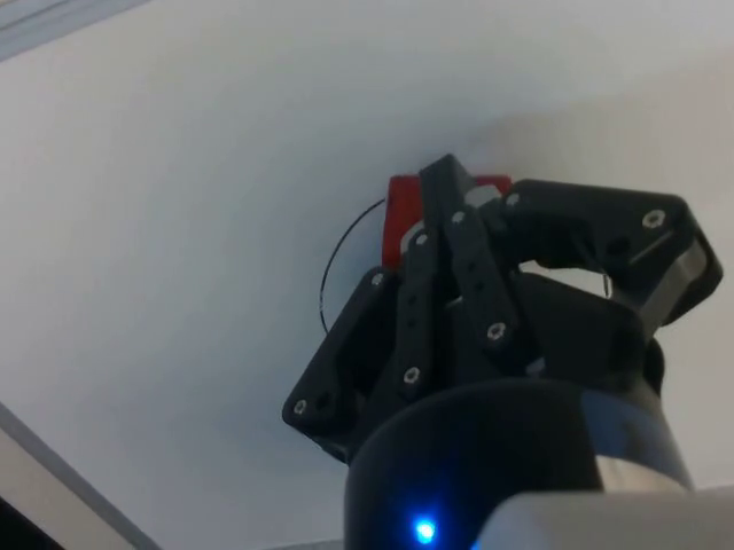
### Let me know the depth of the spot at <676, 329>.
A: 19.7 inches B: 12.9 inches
B

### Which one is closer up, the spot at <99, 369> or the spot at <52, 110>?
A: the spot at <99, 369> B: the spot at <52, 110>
B

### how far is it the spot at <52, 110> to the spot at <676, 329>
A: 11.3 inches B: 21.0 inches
A

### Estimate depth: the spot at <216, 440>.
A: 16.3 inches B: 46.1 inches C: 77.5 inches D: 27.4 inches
A

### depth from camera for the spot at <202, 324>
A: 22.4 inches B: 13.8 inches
B

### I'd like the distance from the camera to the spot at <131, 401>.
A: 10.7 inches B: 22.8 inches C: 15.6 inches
C

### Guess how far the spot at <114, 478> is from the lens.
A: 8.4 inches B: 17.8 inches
B

